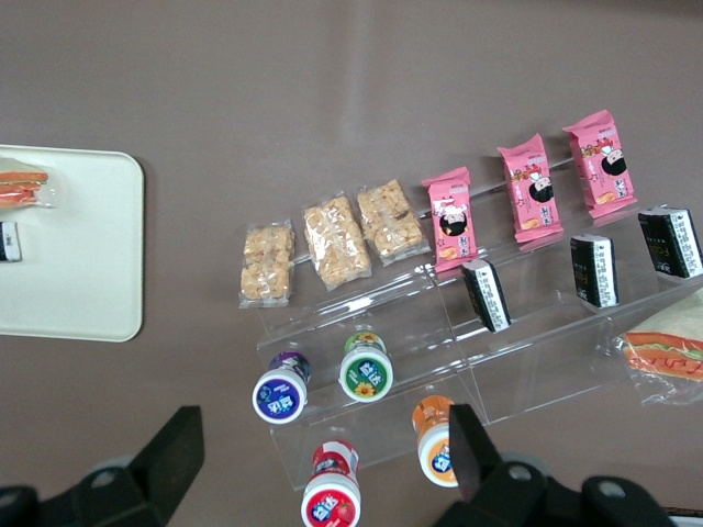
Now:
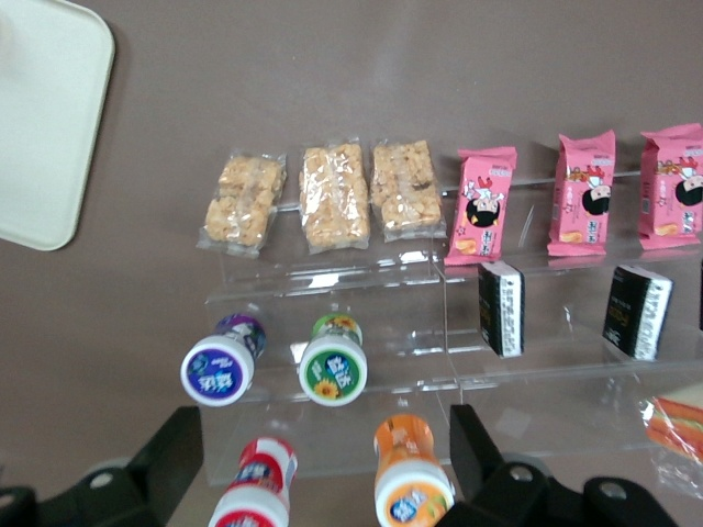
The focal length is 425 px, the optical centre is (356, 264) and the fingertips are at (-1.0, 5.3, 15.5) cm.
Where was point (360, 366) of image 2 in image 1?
[385, 365]
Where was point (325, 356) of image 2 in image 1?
[356, 364]
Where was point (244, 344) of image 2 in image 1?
[294, 371]
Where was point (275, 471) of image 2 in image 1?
[341, 462]
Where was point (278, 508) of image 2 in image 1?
[350, 485]
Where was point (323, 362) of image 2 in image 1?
[356, 369]
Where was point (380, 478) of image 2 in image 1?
[420, 442]
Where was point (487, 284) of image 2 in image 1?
[468, 279]
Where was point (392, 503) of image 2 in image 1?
[432, 459]
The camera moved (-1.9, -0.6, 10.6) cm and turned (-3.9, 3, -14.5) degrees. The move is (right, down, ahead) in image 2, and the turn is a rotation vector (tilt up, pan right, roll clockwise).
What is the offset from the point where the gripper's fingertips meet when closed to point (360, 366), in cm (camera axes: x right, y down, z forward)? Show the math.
Same point in image 1: (385, 365)
Lens distortion: small
Without the rotation = (385, 365) rotated by (3.9, -3, 14.5) degrees = (340, 336)
Parallax in y = 336 - 366 = -30 px
Pixels from centre = 336 - 264 = 72 px
Depth = (focal length × move down - pixels from centre × move ahead) / parallax = (425 × (-0.6) - 72 × 10.6) / (-30) = (-255 - 763.2) / (-30) = -1018.2 / (-30) = 33.9 cm
Right of the camera = (x - centre x) × depth / focal length = (360 - 356) × 33.9 / 425 = 0.3 cm
Down from the camera = (y - centre y) × depth / focal length = (366 - 264) × 33.9 / 425 = 8.1 cm
From the fingertips = (right, down, depth) - fingertips = (0.3, 8.1, 33.9) - (-1.0, 5.3, 15.5) = (1.3, 2.8, 18.4) cm
Between the fingers? no
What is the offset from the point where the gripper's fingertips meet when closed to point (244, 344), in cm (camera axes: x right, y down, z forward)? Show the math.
Same point in image 1: (294, 371)
Lens distortion: small
Without the rotation = (294, 371) rotated by (3.9, -3, 14.5) degrees = (251, 320)
Parallax in y = 320 - 344 = -24 px
Pixels from centre = 320 - 264 = 56 px
Depth = (focal length × move down - pixels from centre × move ahead) / parallax = (425 × (-0.6) - 56 × 10.6) / (-24) = (-255 - 593.6) / (-24) = -848.6 / (-24) = 35.4 cm
Right of the camera = (x - centre x) × depth / focal length = (244 - 356) × 35.4 / 425 = -9.3 cm
Down from the camera = (y - centre y) × depth / focal length = (344 - 264) × 35.4 / 425 = 6.7 cm
From the fingertips = (right, down, depth) - fingertips = (-9.3, 6.7, 35.4) - (-1.0, 5.3, 15.5) = (-8.3, 1.4, 19.9) cm
Between the fingers? no
